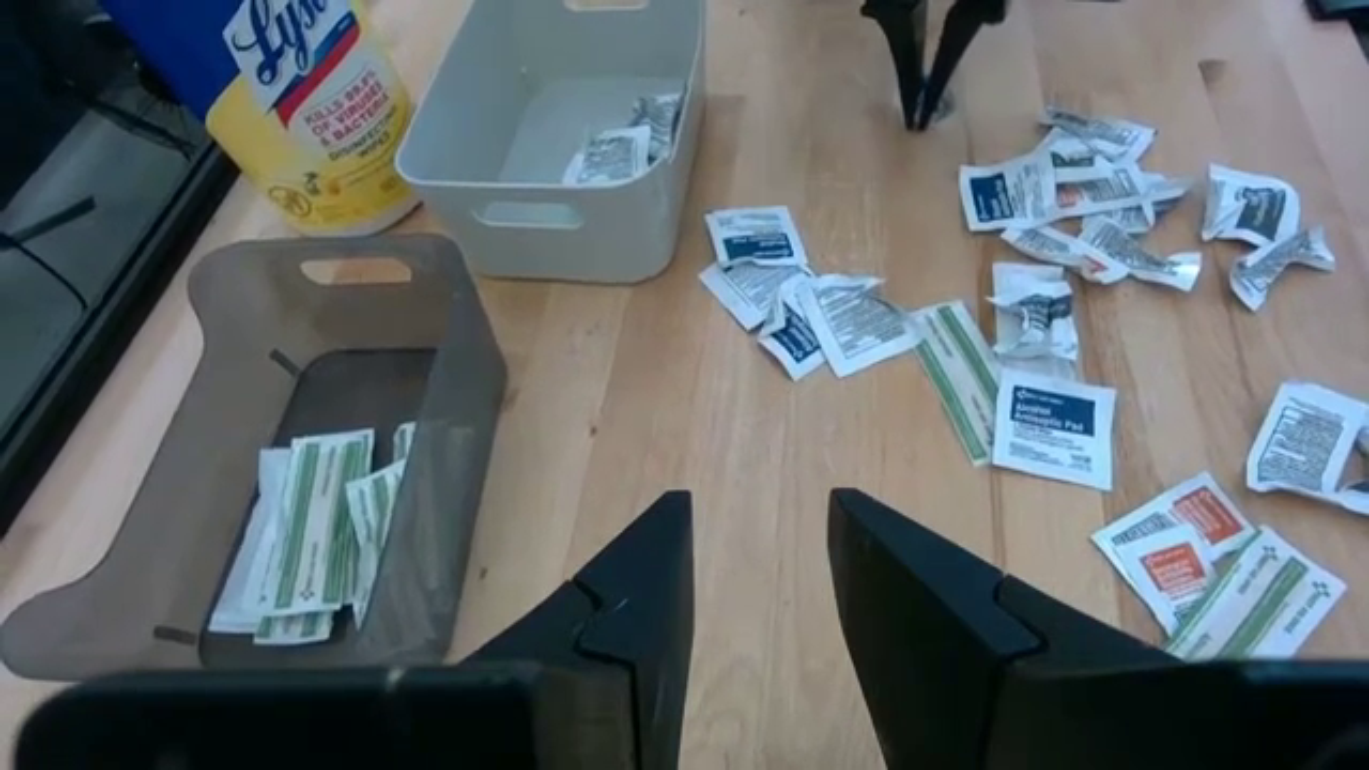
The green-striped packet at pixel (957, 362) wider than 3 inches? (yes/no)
no
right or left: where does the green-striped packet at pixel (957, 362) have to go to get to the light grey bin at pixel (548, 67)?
left
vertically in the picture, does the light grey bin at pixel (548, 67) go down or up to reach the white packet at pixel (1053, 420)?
down
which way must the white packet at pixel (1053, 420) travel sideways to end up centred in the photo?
left
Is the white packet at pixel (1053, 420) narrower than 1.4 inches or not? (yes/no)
no
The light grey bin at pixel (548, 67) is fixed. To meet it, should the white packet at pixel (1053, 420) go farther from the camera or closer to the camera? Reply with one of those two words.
farther
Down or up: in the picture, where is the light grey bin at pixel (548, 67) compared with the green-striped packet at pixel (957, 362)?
up
